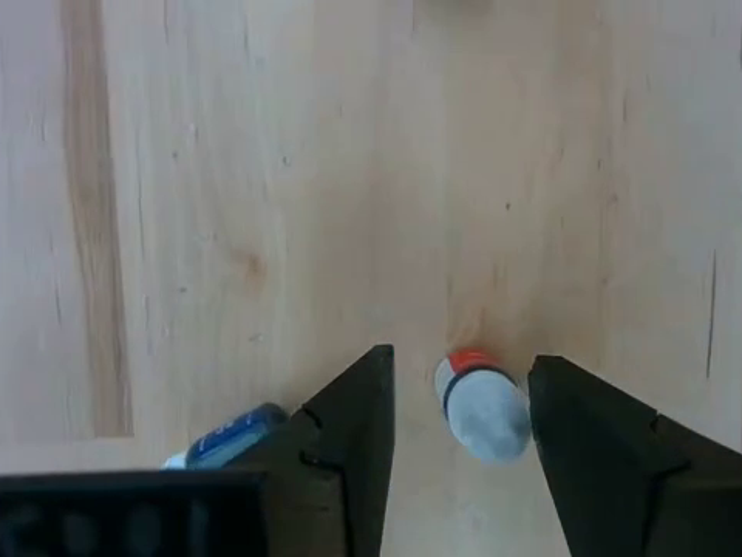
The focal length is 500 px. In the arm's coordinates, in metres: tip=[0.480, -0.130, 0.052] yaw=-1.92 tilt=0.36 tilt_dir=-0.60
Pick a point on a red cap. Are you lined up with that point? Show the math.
Red cap: at (479, 406)
Going straight down, the gripper lands at: (467, 368)
Offset right in the image ~ 0.001 m
Offset up in the image ~ -0.007 m
Image right, in the arm's axes = (cos(yaw), sin(yaw)) = (cos(-1.92), sin(-1.92)) = (-0.342, -0.940)
Image up, in the arm's axes = (-sin(yaw), cos(yaw)) = (0.940, -0.342)
Move = offset right * image right + offset up * image up = 0.001 * (-0.342, -0.940) + (-0.007) * (0.940, -0.342) = (-0.007, 0.001) m
Goal = tip + move = (0.480, -0.130) + (-0.007, 0.001) = (0.473, -0.129) m
Distance to move = sqrt((-0.007)**2 + 0.001**2) = 0.007 m
Lined up (within 0.02 m)? 0.007 < 0.02, so yes
